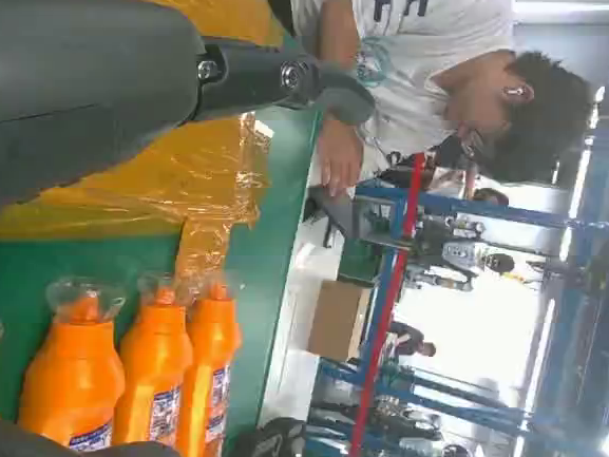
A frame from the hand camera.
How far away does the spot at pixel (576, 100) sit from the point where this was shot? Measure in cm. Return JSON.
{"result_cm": 83.6}

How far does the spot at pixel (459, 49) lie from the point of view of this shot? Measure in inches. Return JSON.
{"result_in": 35.0}

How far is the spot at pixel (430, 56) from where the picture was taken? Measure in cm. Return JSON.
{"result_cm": 92.0}

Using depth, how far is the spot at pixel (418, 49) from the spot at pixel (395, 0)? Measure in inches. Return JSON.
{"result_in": 4.8}

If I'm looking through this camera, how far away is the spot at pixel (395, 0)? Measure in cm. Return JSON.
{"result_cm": 82.1}

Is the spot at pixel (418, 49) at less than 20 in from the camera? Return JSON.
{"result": false}

